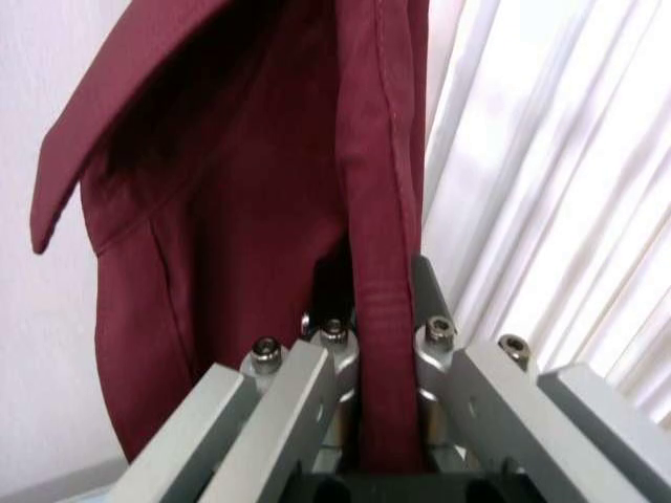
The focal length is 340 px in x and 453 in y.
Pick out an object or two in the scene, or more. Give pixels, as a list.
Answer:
- shirt (210, 210)

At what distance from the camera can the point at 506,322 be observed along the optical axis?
1.631ft
